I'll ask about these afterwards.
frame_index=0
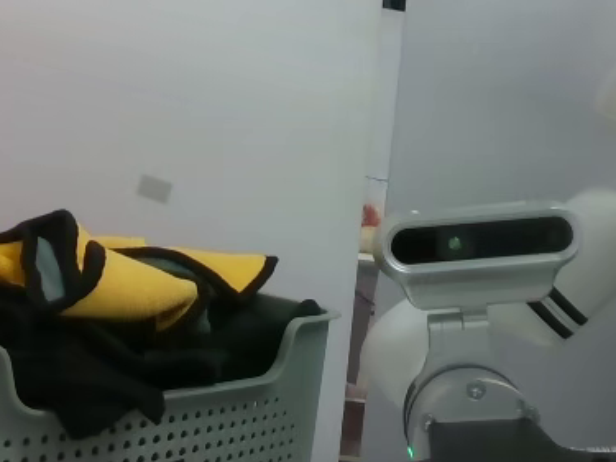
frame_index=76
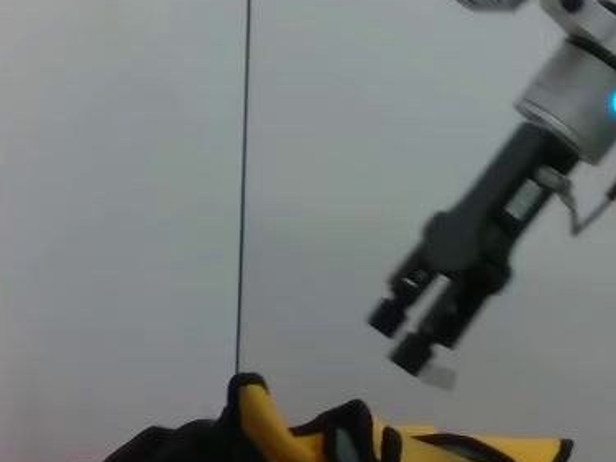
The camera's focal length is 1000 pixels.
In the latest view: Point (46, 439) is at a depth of 23.9 inches.
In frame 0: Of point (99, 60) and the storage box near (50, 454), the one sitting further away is point (99, 60).
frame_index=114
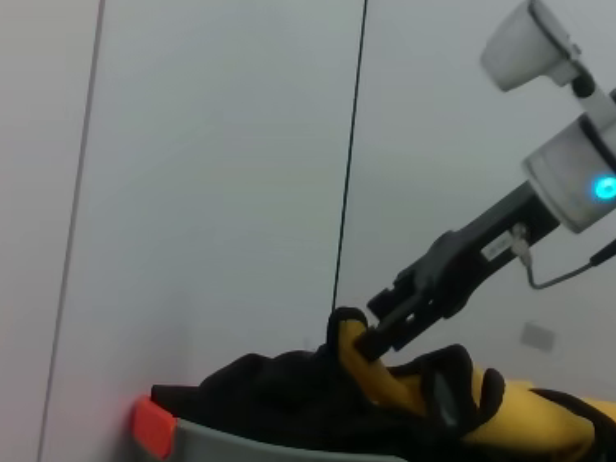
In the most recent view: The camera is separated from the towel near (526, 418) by 21.2 inches.
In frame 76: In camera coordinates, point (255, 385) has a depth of 24.5 inches.
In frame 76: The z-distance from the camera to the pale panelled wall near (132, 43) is 27.3 inches.
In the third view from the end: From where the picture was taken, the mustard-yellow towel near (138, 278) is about 21.4 inches away.
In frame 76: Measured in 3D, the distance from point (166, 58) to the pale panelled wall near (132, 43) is 1.7 inches.
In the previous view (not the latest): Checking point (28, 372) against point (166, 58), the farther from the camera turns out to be point (166, 58).
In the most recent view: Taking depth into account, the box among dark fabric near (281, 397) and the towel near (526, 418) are 5.4 inches apart.
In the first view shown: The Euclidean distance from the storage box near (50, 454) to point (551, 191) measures 27.3 inches.
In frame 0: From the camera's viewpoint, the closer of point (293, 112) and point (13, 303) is point (13, 303).
